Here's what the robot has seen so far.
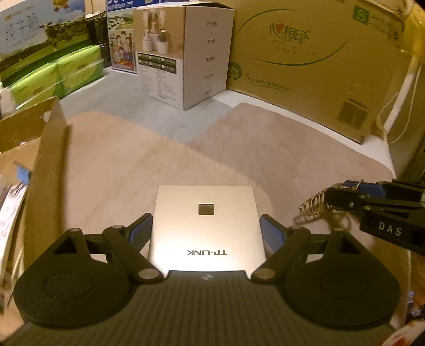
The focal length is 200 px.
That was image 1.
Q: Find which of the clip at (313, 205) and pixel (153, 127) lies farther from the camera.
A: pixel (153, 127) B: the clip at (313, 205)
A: A: pixel (153, 127)
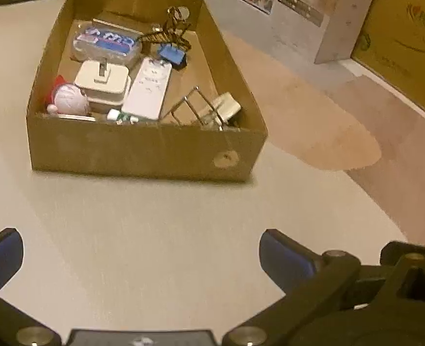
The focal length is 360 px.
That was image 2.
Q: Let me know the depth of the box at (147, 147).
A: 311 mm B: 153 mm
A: A: 311 mm
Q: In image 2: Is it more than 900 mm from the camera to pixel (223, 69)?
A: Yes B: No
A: B: No
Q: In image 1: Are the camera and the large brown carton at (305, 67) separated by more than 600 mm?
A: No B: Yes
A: A: No
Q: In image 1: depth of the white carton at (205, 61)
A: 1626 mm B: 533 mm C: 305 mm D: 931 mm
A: C: 305 mm
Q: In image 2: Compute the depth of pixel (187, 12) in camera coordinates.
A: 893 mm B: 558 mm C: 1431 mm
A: B: 558 mm
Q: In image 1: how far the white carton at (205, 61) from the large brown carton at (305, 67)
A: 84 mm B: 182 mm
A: B: 182 mm
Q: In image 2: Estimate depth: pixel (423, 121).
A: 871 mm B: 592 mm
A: B: 592 mm
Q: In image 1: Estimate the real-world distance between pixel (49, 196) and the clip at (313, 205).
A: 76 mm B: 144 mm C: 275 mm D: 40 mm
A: C: 275 mm
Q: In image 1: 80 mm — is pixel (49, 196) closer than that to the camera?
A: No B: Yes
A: A: No
